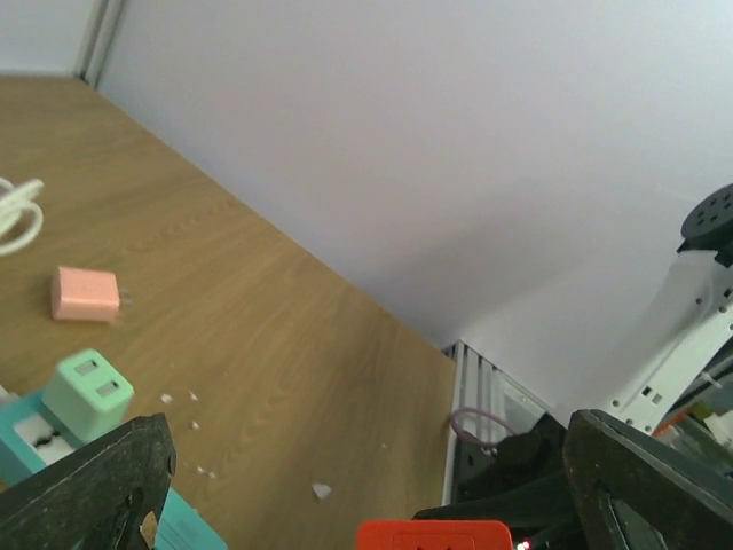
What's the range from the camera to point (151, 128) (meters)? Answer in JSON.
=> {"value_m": 0.710}
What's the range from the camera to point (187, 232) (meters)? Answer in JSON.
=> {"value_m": 0.535}
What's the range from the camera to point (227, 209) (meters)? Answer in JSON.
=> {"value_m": 0.626}
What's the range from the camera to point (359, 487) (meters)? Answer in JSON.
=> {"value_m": 0.406}
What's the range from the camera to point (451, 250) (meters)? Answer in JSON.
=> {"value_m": 0.666}
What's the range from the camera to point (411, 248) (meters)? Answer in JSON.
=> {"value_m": 0.680}
